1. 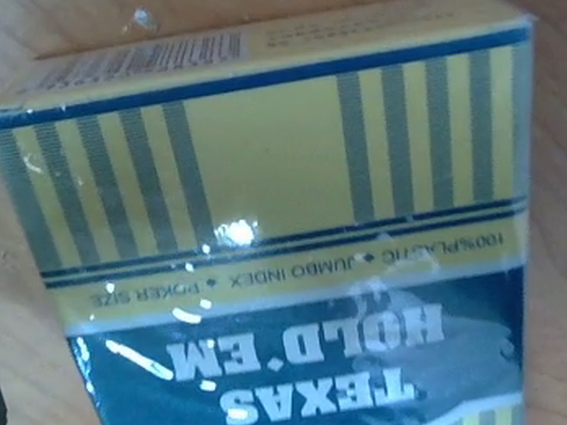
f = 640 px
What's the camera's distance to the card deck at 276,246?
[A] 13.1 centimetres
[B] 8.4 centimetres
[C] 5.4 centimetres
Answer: B
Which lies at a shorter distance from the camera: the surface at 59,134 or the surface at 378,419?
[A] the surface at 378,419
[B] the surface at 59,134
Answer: B
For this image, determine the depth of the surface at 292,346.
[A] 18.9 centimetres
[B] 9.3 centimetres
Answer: B
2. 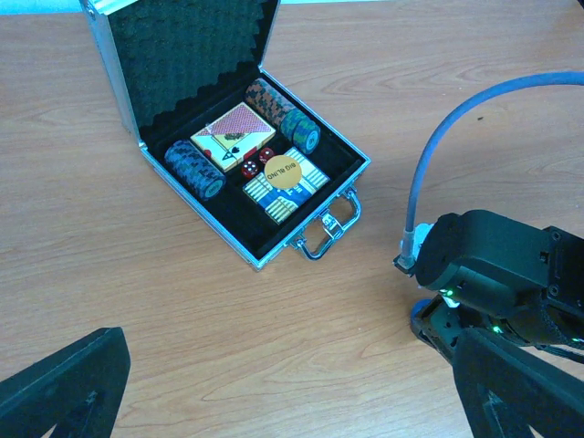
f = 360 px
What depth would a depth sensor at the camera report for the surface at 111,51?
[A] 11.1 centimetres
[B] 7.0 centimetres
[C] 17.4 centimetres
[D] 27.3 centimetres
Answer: D
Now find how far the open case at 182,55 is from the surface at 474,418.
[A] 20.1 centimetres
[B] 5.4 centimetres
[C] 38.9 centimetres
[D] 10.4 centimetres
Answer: C
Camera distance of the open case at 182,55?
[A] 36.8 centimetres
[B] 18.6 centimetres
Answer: A
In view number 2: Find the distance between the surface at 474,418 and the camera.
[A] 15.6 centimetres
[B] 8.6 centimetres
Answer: B
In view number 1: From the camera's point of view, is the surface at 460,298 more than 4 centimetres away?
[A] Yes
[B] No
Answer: A
